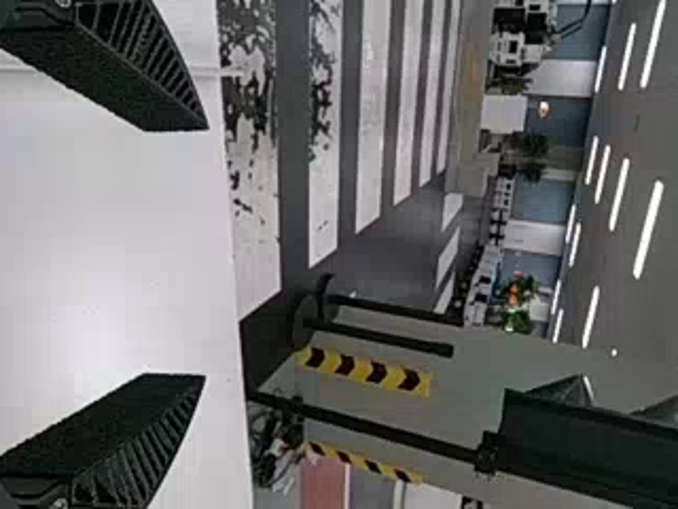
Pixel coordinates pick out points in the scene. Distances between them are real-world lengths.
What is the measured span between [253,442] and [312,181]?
140.8 cm

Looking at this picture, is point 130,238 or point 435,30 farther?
point 435,30

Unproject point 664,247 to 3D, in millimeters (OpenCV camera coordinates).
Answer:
(3602, -82, 4813)

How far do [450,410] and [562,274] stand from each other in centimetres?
1224.2

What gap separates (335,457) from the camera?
112.22 inches

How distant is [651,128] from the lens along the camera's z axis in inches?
241.56

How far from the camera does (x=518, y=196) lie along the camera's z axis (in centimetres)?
1434.9

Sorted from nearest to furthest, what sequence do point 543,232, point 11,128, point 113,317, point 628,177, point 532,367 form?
point 11,128 → point 113,317 → point 532,367 → point 628,177 → point 543,232

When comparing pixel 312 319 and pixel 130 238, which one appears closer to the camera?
pixel 130 238

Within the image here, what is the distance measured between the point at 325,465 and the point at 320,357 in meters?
1.046

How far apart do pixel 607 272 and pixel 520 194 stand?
7273mm

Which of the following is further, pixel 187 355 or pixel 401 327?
pixel 401 327

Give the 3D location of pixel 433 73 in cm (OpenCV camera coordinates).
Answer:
(99.5, -190.6, 474.8)

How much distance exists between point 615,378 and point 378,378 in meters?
1.381

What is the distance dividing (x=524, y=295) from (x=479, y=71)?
6102 millimetres

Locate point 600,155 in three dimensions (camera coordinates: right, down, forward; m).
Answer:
(6.021, -2.272, 10.111)

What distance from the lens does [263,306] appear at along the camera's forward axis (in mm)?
2294

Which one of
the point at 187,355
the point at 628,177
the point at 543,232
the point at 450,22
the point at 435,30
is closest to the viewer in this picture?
the point at 187,355

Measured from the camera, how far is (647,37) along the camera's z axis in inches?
291.17

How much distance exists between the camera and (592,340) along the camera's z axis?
767.3cm

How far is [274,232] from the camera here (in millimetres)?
2280

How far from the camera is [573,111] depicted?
13.206 m

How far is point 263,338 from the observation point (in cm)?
234.5
